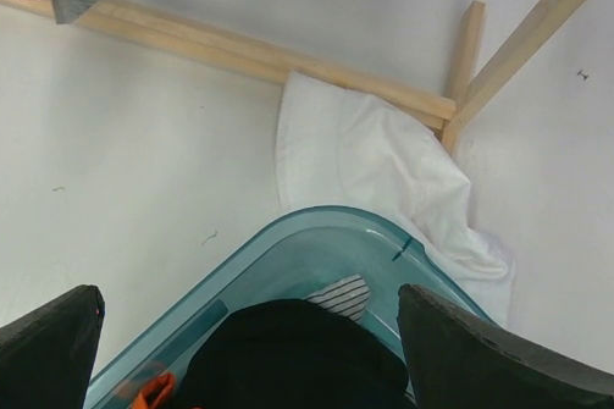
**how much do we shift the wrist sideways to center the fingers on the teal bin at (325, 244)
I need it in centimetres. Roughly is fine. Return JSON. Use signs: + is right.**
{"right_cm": 5}

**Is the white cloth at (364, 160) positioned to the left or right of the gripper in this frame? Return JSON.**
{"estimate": "right"}

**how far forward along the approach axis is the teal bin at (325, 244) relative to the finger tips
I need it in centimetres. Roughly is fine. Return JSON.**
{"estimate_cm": 15}

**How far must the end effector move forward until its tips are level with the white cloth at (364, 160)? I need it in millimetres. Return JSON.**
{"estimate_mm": 244}

